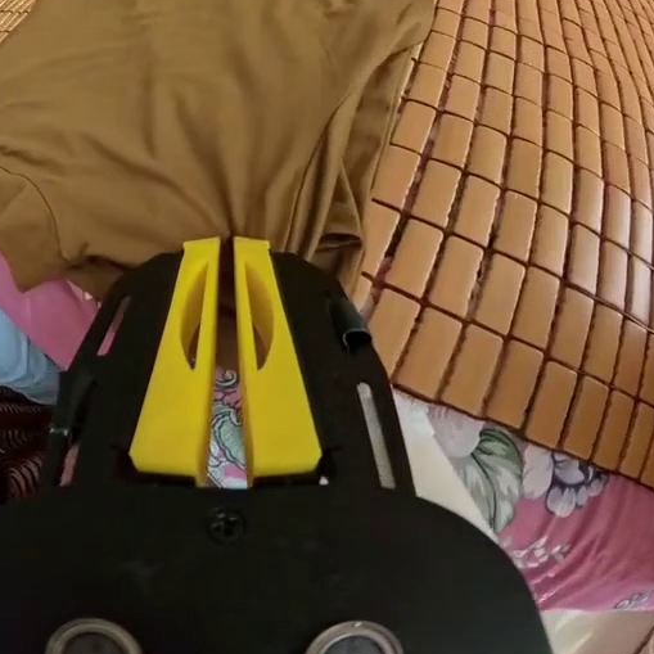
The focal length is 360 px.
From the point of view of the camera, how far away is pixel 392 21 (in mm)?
176

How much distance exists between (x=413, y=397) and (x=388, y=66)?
0.186 m

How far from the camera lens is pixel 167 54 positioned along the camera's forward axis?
0.178 meters

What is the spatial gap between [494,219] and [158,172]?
17.9 centimetres

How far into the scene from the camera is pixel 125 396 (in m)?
0.065

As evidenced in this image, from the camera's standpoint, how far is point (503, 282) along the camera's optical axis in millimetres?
169

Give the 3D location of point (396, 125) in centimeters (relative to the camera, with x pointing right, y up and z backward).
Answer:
(4.5, 11.0, -18.4)

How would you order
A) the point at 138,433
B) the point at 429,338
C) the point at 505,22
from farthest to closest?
the point at 505,22 → the point at 429,338 → the point at 138,433

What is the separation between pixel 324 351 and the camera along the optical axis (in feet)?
0.272

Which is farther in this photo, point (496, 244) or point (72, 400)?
point (496, 244)

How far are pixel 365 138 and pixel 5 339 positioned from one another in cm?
50.6

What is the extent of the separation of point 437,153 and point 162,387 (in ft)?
0.590

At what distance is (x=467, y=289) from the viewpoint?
0.168 meters

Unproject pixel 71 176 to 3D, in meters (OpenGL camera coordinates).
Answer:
(-0.151, 0.085, -0.164)

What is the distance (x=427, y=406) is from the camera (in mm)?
163

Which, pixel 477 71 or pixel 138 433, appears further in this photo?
pixel 477 71

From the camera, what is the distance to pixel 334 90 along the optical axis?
0.167 meters

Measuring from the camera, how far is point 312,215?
152 mm

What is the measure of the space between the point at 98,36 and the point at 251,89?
0.554 ft

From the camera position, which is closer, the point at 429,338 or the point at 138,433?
the point at 138,433

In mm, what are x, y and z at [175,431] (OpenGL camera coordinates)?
(-27, -21, -63)

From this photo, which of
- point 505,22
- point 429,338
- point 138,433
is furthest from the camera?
point 505,22

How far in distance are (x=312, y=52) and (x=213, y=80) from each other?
0.211 ft
